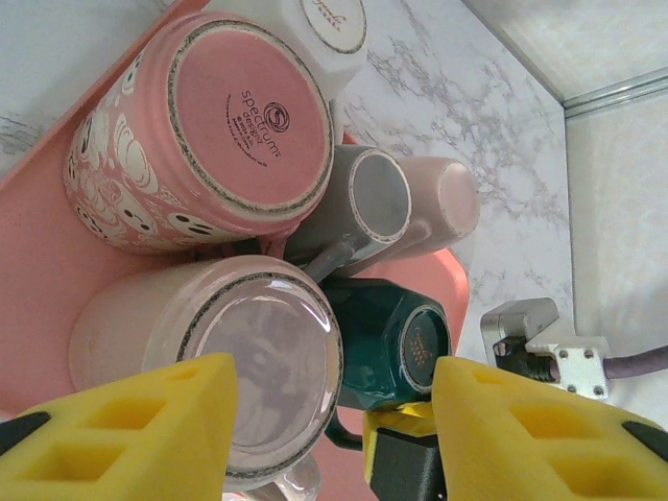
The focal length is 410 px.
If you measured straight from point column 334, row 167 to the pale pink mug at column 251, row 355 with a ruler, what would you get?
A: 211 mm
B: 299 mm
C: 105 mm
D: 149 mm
C

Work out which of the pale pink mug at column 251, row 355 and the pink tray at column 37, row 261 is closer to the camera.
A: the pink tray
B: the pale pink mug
B

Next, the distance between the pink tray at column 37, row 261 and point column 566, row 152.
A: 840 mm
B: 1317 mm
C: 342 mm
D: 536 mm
A

